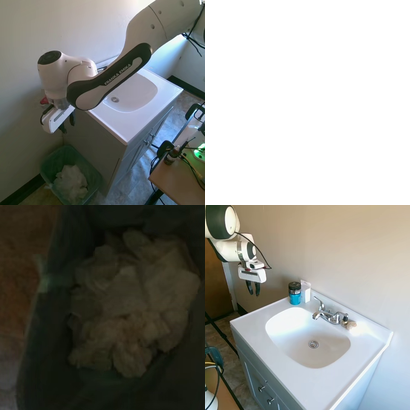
How far from the camera would you say pixel (11, 296) is? Give it in centimeters. Return JSON. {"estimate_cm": 98.9}
Camera-wise, pixel (94, 357) or pixel (54, 284), which is closer? Return JSON. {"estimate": "pixel (54, 284)"}
Seen from the camera, which is farther off, pixel (105, 361) or pixel (171, 397)? Return JSON. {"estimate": "pixel (105, 361)"}
Pixel (64, 385) is how far from pixel (11, 296)? Give it in centimeters. Return JSON. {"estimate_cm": 32.4}
How far back from the lens is pixel (155, 209)? Give it in centimeters. Return JSON. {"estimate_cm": 64.5}
For this image, is pixel (64, 385) less than 40cm away from the camera? Return JSON. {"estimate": false}
